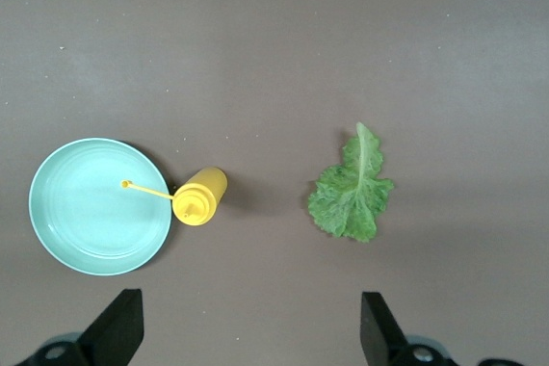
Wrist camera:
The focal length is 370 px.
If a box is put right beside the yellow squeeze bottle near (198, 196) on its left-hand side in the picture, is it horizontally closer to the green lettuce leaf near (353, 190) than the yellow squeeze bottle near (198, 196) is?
No.
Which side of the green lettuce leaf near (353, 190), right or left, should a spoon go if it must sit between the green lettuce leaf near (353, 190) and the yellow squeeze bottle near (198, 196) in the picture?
Left.
